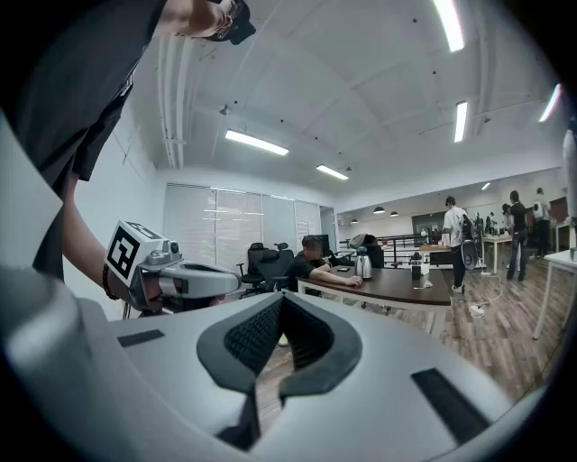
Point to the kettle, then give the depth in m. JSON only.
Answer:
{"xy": [362, 266], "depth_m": 1.049}

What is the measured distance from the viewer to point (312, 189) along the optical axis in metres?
4.689

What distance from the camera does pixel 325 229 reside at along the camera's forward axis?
5076mm

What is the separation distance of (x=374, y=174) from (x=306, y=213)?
2.771 meters

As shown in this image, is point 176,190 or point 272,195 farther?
point 272,195

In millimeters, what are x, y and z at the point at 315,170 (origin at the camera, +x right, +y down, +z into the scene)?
(1029, -2043, 4629)

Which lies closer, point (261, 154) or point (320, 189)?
point (261, 154)

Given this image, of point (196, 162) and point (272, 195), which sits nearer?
point (196, 162)

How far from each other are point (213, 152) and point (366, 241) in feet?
11.138

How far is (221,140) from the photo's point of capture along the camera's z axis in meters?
2.849

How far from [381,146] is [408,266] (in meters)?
3.858

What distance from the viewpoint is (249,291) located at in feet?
9.046

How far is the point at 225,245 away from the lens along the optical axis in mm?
2838

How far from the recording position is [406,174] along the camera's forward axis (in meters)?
3.198

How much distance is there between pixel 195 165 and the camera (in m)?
2.618

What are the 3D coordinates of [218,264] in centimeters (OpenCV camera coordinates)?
(-145.2, 81.2, 269.3)

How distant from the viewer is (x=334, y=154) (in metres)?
3.873

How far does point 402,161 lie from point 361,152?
1331mm
